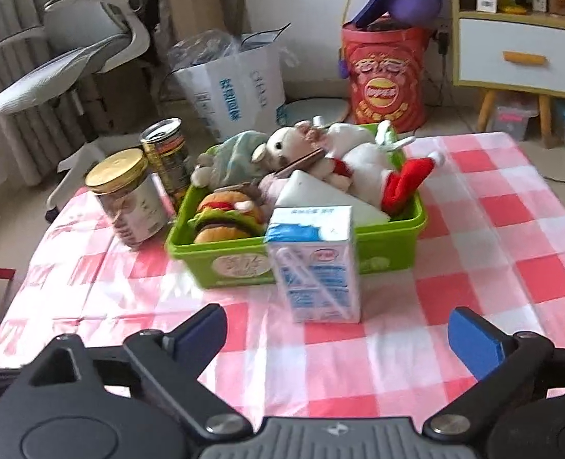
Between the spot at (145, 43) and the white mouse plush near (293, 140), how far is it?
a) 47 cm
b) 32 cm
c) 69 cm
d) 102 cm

d) 102 cm

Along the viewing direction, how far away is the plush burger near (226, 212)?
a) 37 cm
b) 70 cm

a) 37 cm

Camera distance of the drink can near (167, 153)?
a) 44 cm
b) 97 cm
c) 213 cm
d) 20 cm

a) 44 cm

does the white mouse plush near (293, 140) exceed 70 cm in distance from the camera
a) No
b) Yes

a) No

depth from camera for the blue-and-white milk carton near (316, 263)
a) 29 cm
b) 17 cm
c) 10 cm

a) 29 cm

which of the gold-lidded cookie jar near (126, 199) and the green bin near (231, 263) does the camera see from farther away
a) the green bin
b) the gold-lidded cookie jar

b) the gold-lidded cookie jar

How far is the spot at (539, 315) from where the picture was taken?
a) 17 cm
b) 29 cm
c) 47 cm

b) 29 cm

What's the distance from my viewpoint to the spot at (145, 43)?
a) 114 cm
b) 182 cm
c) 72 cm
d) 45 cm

a) 114 cm

